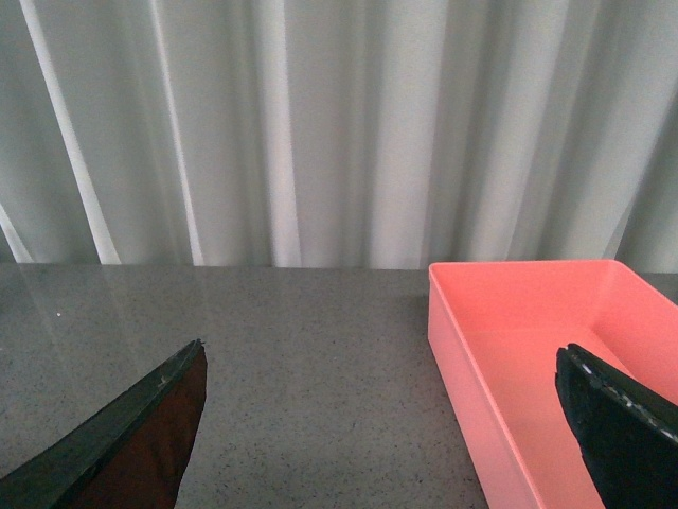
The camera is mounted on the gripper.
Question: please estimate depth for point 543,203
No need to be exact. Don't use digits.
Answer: Sixty-seven centimetres.

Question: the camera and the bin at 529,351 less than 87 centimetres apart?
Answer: Yes.

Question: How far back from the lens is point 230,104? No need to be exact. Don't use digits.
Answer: Sixty centimetres.

